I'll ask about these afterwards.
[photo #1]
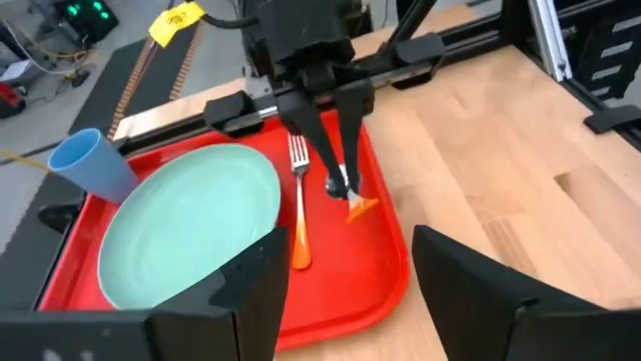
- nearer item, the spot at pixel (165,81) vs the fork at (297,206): the fork at (297,206)
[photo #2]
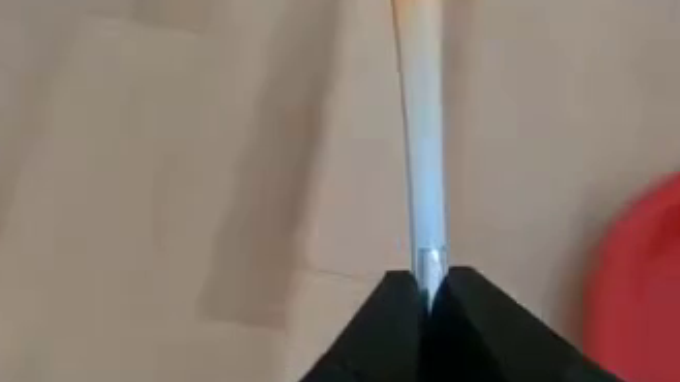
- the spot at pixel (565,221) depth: 0.236 m
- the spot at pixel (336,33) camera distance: 0.252 m
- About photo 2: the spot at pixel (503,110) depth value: 0.250 m
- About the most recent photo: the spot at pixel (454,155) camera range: 0.240 m
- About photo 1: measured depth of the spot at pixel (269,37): 0.194 m
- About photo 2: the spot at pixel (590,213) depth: 0.239 m
